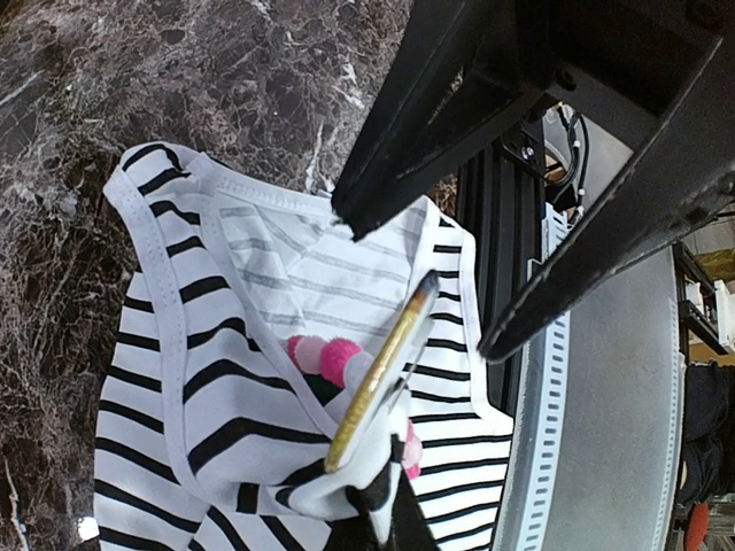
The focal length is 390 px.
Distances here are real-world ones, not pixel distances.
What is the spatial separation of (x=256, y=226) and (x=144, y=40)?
0.156m

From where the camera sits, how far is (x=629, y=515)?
1.171 ft

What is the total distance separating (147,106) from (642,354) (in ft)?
1.916

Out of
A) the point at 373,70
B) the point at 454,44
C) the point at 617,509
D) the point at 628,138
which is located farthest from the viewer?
the point at 617,509

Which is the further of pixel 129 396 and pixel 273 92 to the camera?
pixel 273 92

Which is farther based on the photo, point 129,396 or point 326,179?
point 326,179

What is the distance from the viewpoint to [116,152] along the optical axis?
7.20 inches

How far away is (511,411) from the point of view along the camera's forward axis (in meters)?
0.279

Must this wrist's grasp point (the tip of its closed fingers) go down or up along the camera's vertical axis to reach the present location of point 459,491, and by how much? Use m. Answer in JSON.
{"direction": "down", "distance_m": 0.094}

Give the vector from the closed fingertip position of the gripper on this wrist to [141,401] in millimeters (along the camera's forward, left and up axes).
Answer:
(60, 103, -4)

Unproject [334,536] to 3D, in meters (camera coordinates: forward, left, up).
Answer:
(0.062, 0.005, -0.049)

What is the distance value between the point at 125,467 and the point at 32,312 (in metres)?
0.089

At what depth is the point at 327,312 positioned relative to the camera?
0.222 meters

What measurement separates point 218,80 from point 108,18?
0.099 metres

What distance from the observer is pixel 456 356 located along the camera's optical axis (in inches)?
9.70

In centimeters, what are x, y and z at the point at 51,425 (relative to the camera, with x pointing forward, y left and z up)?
(13.9, 15.2, -7.4)

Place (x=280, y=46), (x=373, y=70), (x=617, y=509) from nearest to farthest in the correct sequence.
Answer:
(x=280, y=46) < (x=373, y=70) < (x=617, y=509)

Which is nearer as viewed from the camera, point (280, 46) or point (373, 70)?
point (280, 46)

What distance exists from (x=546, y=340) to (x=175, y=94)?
339mm

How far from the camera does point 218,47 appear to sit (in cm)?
22.6

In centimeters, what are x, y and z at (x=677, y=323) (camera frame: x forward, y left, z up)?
(52.2, -53.5, -8.7)

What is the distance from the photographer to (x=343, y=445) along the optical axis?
0.066 m

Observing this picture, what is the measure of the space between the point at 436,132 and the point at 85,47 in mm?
241

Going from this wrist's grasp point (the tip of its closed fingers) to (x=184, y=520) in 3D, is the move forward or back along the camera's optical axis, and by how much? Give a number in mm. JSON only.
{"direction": "forward", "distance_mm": 49}

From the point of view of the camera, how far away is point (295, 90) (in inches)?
9.78

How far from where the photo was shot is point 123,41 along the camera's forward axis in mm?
193

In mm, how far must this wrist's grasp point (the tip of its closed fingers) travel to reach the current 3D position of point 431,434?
151
